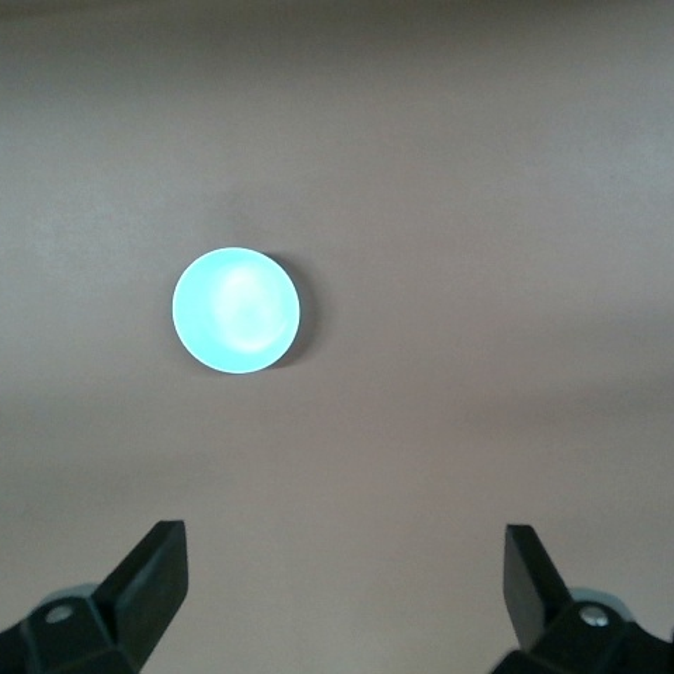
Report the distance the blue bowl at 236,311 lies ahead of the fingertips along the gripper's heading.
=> 397 millimetres
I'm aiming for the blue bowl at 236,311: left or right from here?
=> Left
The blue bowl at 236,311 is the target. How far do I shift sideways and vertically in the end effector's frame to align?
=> 138 millimetres left; 43 millimetres up
